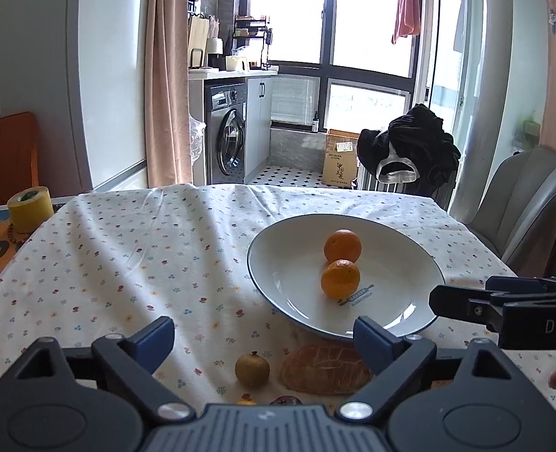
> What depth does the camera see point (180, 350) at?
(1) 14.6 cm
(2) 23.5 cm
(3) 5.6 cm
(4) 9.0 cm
2
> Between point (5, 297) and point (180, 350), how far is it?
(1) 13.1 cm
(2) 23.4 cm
2
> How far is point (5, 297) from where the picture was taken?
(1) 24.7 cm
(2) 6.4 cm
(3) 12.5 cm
1
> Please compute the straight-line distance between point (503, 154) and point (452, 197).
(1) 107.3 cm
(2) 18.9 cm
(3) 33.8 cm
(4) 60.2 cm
3
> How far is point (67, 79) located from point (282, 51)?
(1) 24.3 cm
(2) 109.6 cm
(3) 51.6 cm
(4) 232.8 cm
4
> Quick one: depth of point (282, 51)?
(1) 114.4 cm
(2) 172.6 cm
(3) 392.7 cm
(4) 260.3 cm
4
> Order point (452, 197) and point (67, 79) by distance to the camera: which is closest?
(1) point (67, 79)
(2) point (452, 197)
1
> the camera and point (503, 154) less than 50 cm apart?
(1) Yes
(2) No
2
